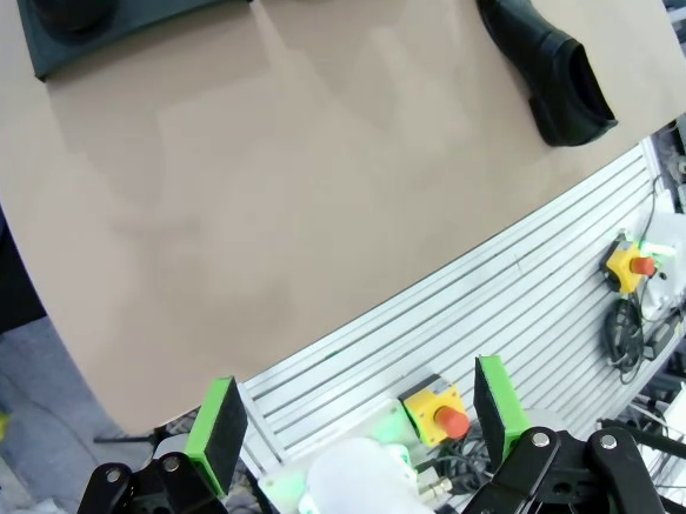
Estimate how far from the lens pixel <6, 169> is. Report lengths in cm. 31.7 cm
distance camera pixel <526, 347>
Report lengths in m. 0.696 m
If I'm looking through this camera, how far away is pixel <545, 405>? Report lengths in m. 0.726 m
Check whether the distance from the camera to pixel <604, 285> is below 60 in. yep
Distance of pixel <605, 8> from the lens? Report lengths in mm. 558 mm
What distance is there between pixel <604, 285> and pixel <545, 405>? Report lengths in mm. 273 mm
